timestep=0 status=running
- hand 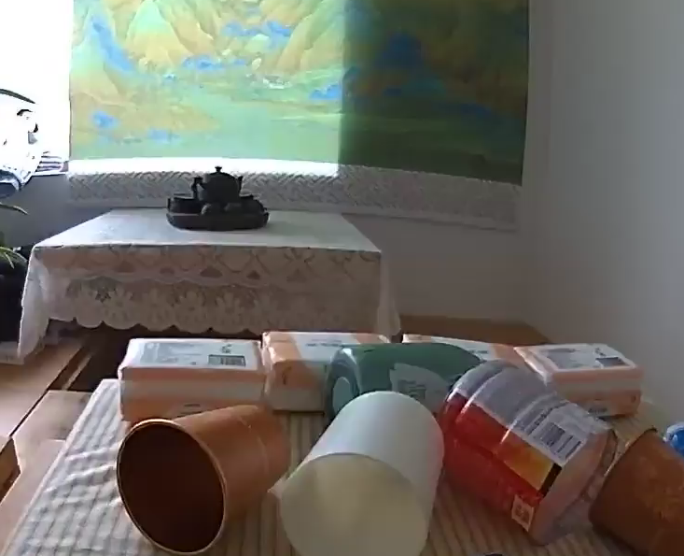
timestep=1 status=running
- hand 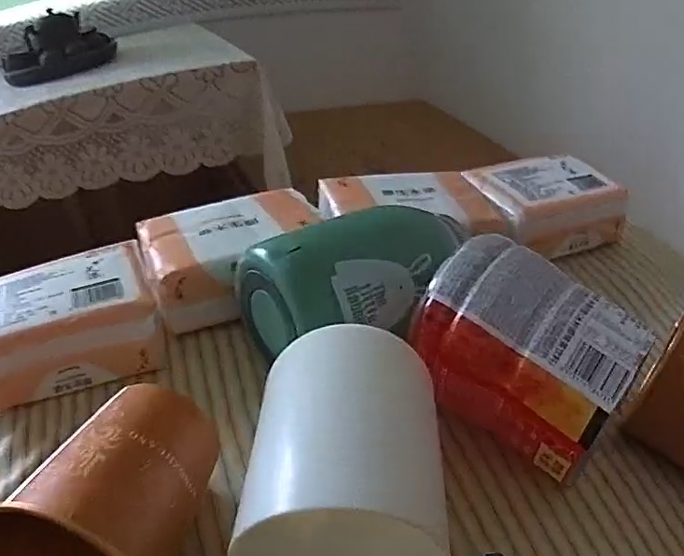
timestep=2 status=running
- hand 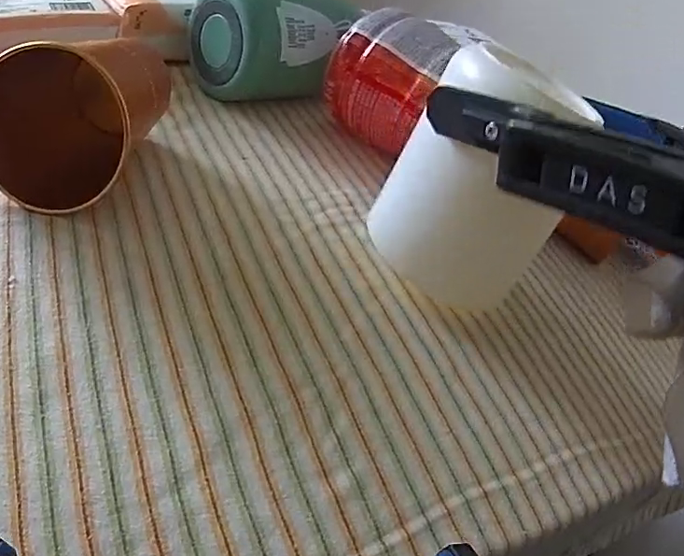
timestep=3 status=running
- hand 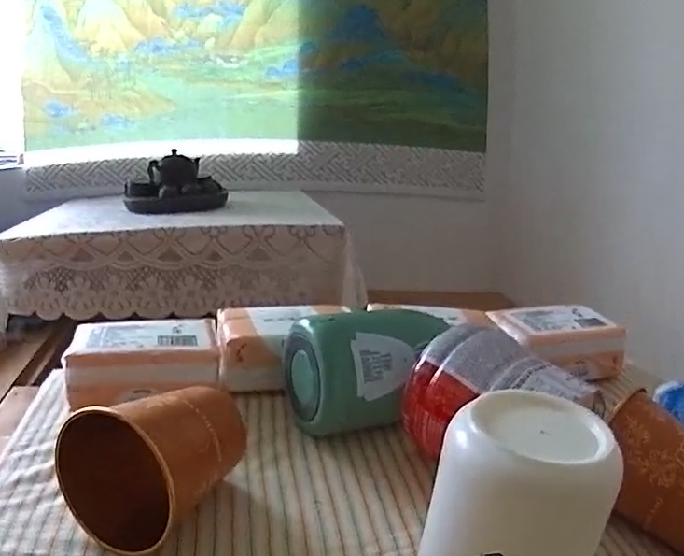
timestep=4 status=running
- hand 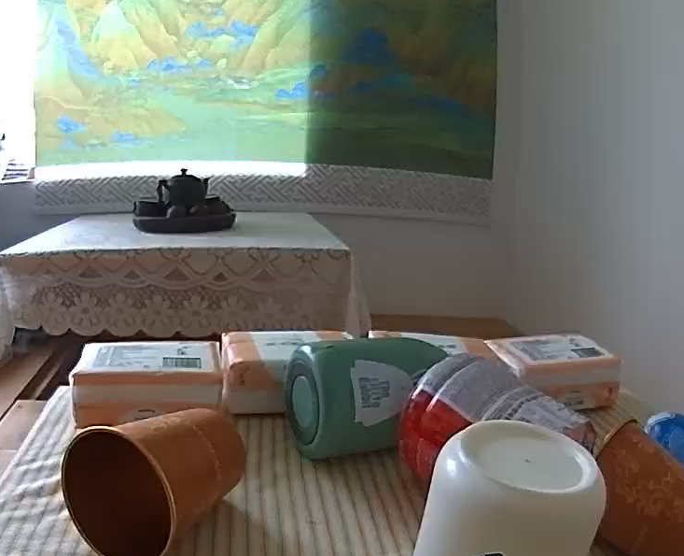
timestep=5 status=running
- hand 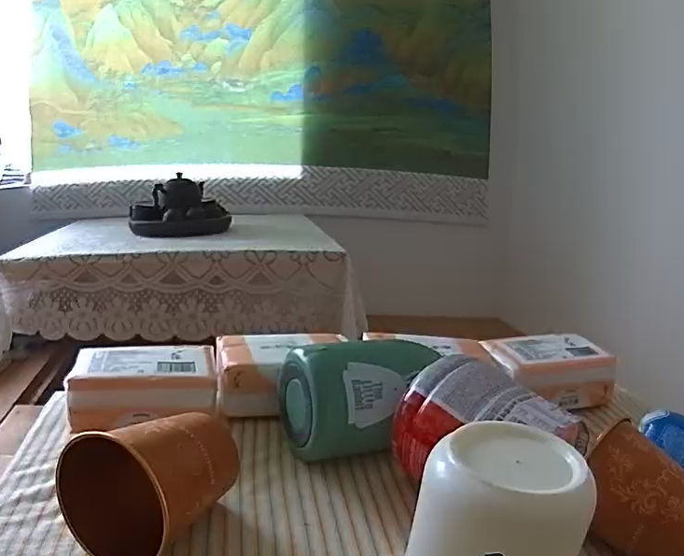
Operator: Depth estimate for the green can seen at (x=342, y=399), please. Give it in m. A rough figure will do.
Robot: Approx. 0.3 meters
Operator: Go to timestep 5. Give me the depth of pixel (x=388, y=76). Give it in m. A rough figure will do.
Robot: Approx. 1.8 meters
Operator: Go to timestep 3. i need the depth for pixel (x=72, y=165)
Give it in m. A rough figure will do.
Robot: Approx. 1.6 meters
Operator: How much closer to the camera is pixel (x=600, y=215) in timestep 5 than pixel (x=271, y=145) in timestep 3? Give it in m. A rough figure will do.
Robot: 0.3 meters
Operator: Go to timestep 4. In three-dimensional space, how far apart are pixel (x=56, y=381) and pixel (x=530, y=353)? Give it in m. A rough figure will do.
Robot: Approx. 1.1 meters
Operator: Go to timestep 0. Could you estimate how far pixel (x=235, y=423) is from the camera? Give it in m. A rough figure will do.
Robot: Approx. 0.3 meters
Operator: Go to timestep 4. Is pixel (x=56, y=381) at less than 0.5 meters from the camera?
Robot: No
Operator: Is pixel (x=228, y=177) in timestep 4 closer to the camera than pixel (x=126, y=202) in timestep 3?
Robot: No
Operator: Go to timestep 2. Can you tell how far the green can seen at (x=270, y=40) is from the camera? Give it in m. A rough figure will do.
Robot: Approx. 0.3 meters
